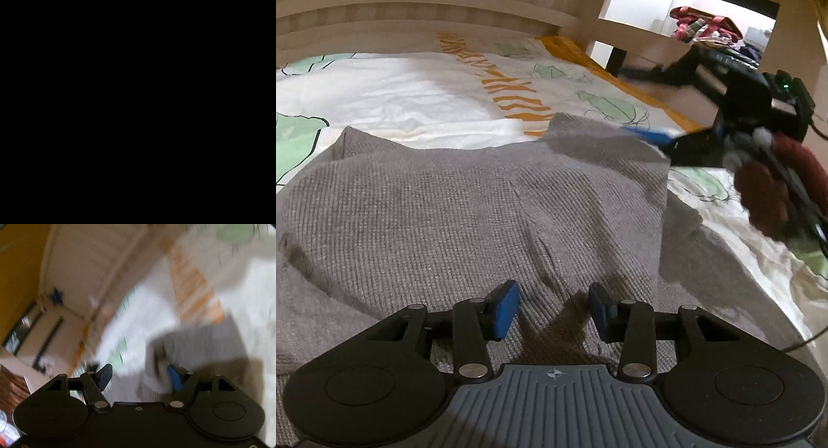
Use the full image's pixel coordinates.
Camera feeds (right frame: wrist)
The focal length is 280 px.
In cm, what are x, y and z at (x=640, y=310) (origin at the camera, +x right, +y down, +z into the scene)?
(3.1, 3.1, 9.1)

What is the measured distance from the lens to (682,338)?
2.98 inches

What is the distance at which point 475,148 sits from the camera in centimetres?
28.8

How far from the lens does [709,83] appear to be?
0.16m

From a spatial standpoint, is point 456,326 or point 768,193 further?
point 768,193

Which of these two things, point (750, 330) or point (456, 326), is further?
point (750, 330)

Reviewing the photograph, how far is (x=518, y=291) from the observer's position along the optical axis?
0.13m

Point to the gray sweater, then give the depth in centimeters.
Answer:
(427,208), 14.9 centimeters

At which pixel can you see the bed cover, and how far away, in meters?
[408,93], 0.371 meters

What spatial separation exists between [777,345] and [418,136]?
418 mm

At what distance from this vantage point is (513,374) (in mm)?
60

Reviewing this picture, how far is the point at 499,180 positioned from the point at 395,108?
26.6 centimetres

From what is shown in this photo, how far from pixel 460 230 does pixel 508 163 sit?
6.6cm

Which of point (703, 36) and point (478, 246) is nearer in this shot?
point (478, 246)

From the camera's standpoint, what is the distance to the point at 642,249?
0.548 feet

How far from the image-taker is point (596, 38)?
0.97 m

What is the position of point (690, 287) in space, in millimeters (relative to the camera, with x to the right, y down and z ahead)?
(110, 50, 198)

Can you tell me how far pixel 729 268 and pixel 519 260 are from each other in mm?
206

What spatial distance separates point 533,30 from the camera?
976 mm
